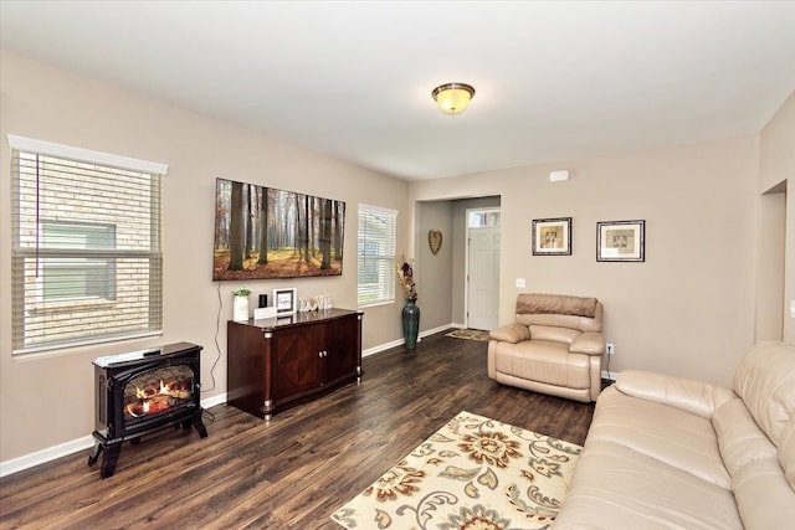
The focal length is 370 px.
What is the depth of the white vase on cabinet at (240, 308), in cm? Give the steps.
Edges: (240, 295), (240, 321)
True size ~ 24.4 cm
Apparent size = 321 - 295 = 26 px
Depth = focal length * true size / apparent size = 370 * 24.4 / 26 = 347.2 cm
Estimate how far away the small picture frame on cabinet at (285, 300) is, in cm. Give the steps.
Edges: (285, 288), (285, 315)
True size ~ 28.9 cm
Apparent size = 315 - 288 = 27 px
Depth = focal length * true size / apparent size = 370 * 28.9 / 27 = 396.0 cm
